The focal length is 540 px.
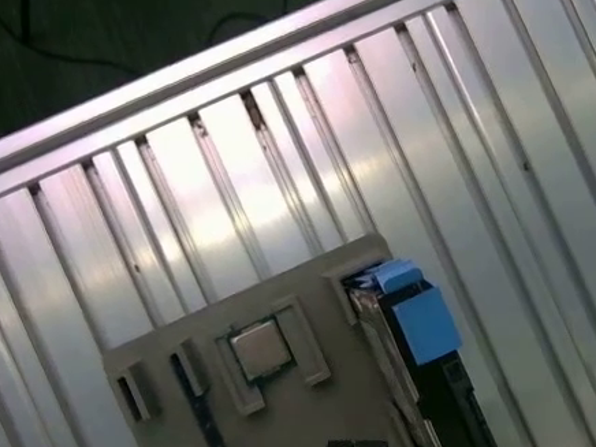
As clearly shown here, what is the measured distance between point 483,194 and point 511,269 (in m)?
0.057

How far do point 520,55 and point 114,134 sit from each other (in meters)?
0.292

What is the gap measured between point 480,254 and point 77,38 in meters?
1.159

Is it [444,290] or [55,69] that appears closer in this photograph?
[444,290]

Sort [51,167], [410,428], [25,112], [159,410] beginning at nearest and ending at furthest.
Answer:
[410,428] < [159,410] < [51,167] < [25,112]

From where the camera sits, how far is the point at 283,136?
38.4 cm

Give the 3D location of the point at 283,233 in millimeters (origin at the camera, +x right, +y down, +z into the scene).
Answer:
(-10, 7, 377)

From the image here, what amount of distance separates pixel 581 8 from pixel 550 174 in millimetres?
124

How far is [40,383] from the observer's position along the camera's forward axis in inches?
14.47

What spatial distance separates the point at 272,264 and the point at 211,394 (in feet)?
0.315

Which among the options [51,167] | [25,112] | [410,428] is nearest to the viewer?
[410,428]

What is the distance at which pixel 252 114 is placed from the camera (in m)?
0.388

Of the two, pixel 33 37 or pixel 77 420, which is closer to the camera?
pixel 77 420

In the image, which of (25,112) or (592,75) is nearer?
(592,75)

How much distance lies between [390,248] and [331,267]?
0.044m

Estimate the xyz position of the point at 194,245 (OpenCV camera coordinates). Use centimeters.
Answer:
(-7.1, 1.5, 37.8)

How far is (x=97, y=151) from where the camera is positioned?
0.383 m

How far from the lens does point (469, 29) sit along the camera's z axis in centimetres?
39.1

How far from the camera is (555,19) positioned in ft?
1.284

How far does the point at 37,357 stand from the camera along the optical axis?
37.0cm

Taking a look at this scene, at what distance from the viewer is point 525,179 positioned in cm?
38.4

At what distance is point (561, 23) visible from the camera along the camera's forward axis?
0.391 metres

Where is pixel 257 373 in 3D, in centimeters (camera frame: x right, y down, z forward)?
(-2.6, 9.8, 34.9)
